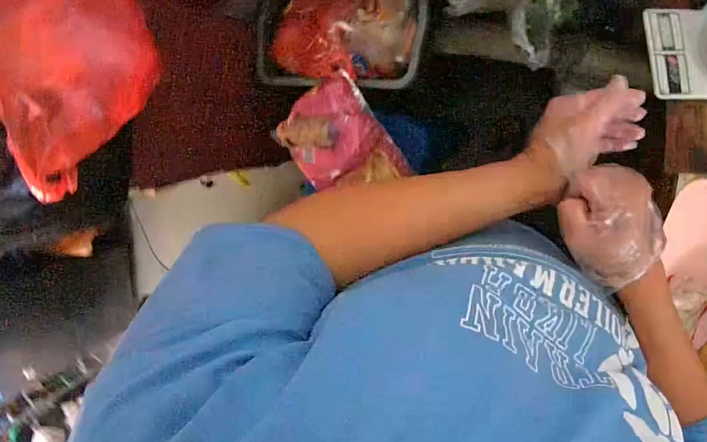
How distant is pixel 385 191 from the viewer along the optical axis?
14.90 inches

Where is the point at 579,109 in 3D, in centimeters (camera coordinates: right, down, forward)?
(19.9, -10.1, 31.8)

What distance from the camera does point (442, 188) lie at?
372 millimetres

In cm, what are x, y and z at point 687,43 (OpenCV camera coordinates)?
(50.8, -28.7, 44.1)

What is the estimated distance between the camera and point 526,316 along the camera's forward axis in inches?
10.84

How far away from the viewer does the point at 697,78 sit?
44.8 cm

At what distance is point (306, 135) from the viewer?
93.4cm

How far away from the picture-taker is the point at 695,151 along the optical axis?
49.8cm

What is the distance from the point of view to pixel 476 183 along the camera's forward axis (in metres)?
0.367

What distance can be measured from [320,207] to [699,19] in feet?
2.082

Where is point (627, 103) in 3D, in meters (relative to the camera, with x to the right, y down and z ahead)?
(0.266, -0.118, 0.328)

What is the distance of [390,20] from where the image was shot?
80.5cm

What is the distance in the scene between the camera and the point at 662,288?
30.2cm
